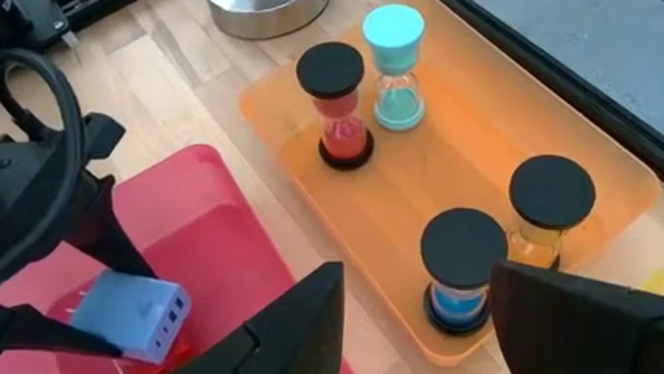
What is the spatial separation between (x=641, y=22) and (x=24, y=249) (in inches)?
70.65

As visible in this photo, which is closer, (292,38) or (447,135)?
(447,135)

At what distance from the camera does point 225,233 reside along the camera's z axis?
0.410 m

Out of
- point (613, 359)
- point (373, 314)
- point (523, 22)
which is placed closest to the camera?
point (613, 359)

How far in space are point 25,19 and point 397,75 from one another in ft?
1.356

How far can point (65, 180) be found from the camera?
0.801ft

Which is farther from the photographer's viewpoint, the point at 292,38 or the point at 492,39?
the point at 292,38

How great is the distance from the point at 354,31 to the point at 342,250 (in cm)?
23.5

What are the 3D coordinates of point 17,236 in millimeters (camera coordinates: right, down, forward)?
(-143, 23, 242)

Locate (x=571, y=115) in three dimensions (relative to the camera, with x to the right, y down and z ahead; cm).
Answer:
(20.0, -6.0, 40.4)

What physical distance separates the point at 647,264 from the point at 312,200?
10.04 inches

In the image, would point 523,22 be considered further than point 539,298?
Yes

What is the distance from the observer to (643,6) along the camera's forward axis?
1.556 meters

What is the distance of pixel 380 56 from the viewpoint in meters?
0.370

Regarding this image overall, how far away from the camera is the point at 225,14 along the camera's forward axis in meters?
0.509

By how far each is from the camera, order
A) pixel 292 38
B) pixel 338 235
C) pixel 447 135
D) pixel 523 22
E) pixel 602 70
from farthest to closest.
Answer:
pixel 523 22, pixel 602 70, pixel 292 38, pixel 447 135, pixel 338 235

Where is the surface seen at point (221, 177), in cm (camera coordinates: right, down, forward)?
(-8.6, -0.7, 40.4)

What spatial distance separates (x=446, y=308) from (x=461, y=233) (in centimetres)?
7.7

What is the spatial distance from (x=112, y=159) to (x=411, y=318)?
1.002 feet

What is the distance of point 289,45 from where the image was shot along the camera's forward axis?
0.513 meters

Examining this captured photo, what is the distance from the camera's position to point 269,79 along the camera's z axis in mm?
485

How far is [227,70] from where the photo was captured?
50.8cm

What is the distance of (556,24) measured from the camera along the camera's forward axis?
1576 millimetres
